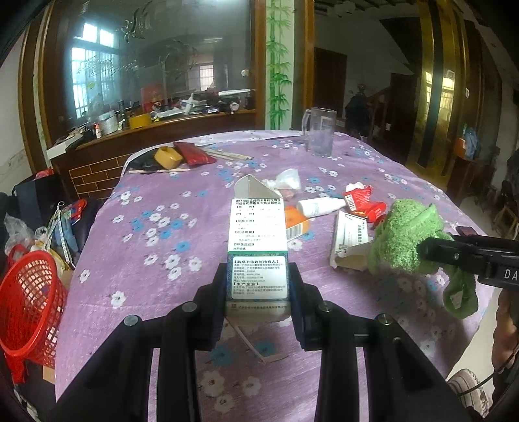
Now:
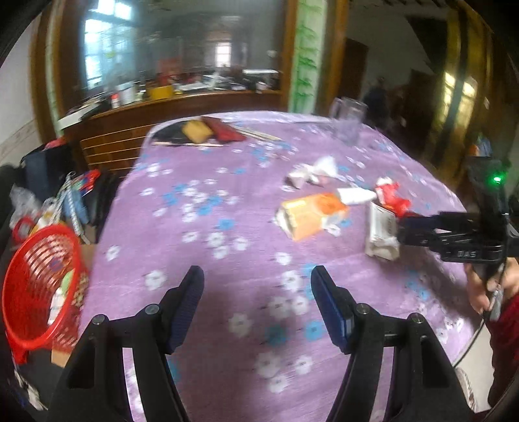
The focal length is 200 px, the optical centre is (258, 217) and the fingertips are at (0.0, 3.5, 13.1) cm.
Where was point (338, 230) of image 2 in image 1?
[299, 243]
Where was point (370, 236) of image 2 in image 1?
[335, 247]
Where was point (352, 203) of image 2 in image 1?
[314, 214]
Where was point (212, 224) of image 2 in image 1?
[171, 246]
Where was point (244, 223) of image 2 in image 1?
[199, 244]
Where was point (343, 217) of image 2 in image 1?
[305, 230]
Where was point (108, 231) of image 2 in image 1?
[83, 257]
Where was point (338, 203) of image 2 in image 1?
[299, 215]
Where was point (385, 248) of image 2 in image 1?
[352, 258]
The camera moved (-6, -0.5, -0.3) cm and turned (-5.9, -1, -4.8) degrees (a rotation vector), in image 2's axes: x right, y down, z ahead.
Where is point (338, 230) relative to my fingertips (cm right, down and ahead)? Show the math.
Same point in image 1: (299, 243)
Lens distortion: too large to triangulate
Depth ≈ 28.6 cm
Right of the camera ≈ 12.2 cm
Down from the camera ≈ 2.0 cm
Offset = (right, down, depth) − fingertips = (12.2, 2.0, 28.6) − (0.0, 3.5, 13.1) = (12.2, -1.5, 15.5) cm
Between the fingers? no
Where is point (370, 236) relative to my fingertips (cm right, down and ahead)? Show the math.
Same point in image 1: (335, 247)
Lens distortion: too large to triangulate
Depth ≈ 26.3 cm
Right of the camera ≈ 16.7 cm
Down from the camera ≈ 2.9 cm
Offset = (right, down, depth) − fingertips = (16.7, 2.9, 26.3) − (0.0, 3.5, 13.1) = (16.7, -0.6, 13.2) cm
Between the fingers? no
